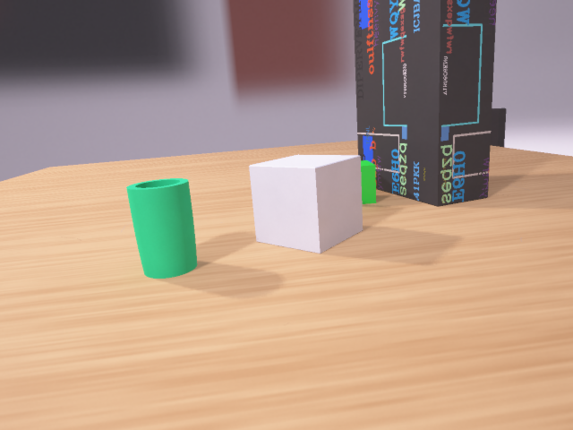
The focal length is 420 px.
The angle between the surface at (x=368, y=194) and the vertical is 0°.
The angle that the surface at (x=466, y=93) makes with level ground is 90°.
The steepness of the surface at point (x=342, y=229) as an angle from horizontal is 90°.
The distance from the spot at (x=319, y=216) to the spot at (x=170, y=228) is 9 cm.
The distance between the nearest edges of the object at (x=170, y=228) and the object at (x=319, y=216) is 5 cm.
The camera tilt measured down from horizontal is 14°.
